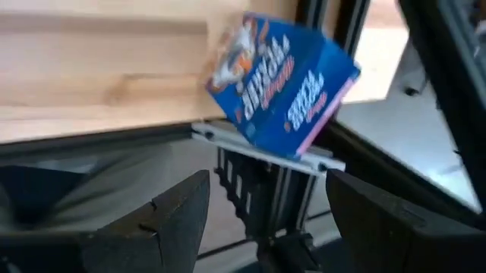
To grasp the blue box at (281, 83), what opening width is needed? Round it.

0.07 meters

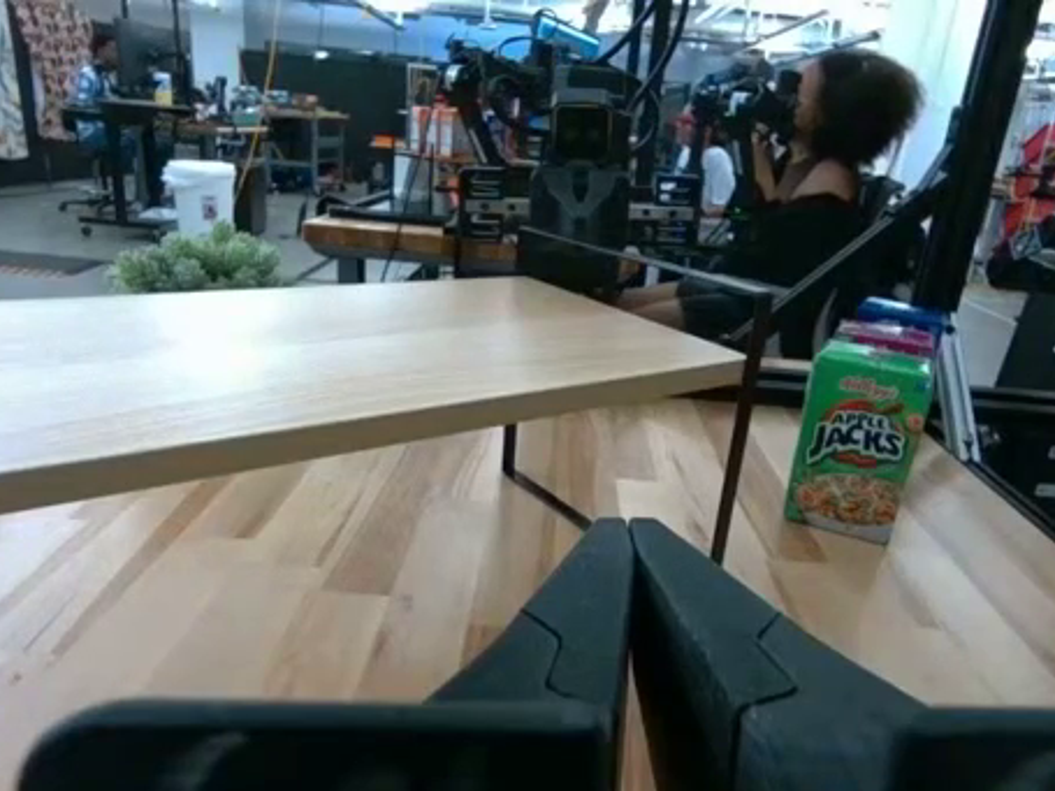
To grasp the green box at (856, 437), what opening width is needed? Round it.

0.07 meters

